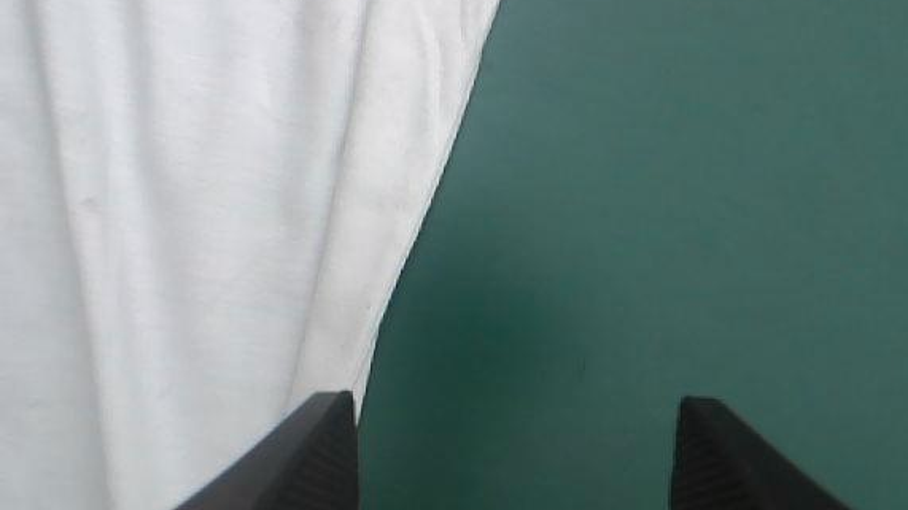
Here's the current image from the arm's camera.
The T-shirt at x=209, y=188, left or right of the fingertips, and how much?
left 9.6 cm
gripper pushed 10 cm where it points... still short of the T-shirt at x=209, y=188?
yep
